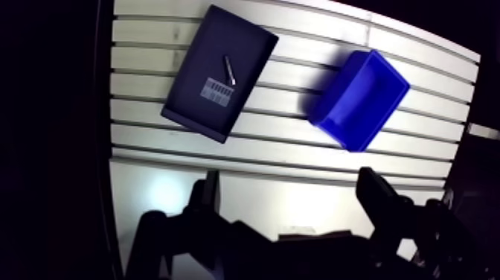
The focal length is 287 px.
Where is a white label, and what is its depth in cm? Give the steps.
Pixel: (218, 93)
Endpoints: (203, 85), (230, 98)
Size in pixels = sqrt((230 - 203)^2 + (98 - 85)^2) = 30 px
True size: about 5.3 cm
Depth = focal length * true size / size in pixels = 287 * 5.3 / 30 = 50.7 cm
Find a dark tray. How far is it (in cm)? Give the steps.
Pixel: (245, 45)
Endpoints: (190, 129), (245, 20)
Size in pixels = sqrt((245 - 190)^2 + (129 - 20)^2) = 122 px
True size: about 21.2 cm
Depth = focal length * true size / size in pixels = 287 * 21.2 / 122 = 49.9 cm
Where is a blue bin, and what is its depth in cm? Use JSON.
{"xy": [364, 93], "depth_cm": 50.8}
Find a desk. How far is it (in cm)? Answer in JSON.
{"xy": [298, 156], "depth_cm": 55.2}
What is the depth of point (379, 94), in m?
0.49
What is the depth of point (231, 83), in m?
0.48
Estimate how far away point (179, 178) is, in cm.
54.9
